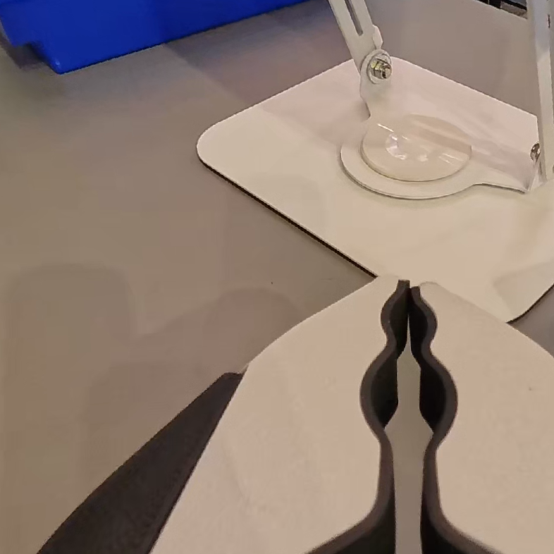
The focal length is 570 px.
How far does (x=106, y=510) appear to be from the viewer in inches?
3.07

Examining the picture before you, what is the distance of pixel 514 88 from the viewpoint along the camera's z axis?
370 mm

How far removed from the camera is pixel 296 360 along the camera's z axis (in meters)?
0.101

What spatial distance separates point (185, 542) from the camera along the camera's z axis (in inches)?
2.79

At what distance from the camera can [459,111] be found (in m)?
0.350

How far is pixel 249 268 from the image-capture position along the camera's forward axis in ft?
0.932

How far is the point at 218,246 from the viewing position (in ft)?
0.979
